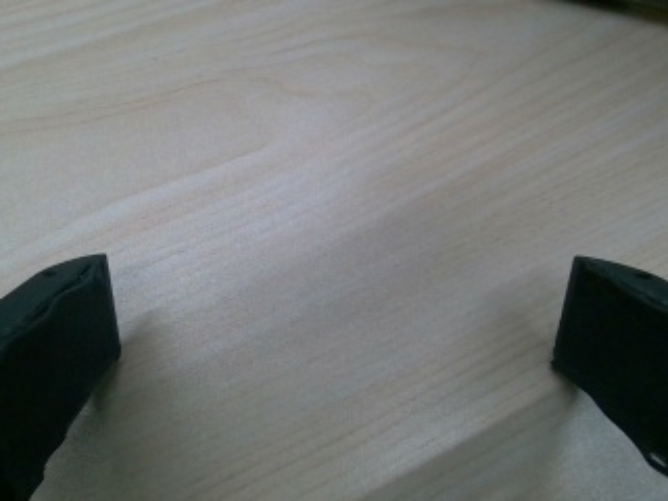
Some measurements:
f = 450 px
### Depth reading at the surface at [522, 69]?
13.6 cm

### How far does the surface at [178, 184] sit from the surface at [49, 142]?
3.9 cm

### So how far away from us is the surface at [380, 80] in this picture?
13.1 cm

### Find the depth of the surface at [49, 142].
11.3 cm

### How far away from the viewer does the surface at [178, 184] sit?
11.0 cm

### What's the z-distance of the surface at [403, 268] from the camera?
10.5 cm

